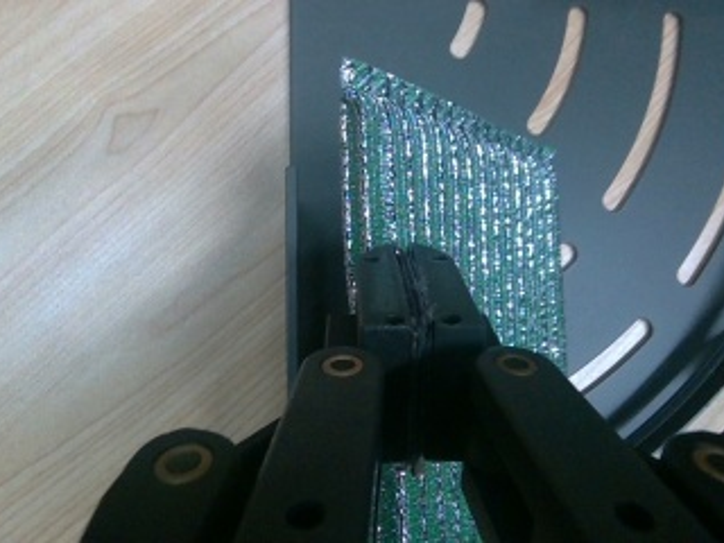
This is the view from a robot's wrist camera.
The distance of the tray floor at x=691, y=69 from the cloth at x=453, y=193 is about 5 inches.
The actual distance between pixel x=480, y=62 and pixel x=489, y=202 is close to 2 inches.
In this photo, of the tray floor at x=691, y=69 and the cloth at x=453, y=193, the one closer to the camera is the cloth.
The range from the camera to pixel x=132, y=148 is 7 inches.
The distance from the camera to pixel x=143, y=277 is 6 inches.
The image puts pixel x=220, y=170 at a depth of 7 inches.
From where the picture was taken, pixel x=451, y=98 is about 7 inches away.
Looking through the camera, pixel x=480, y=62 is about 7 inches away.
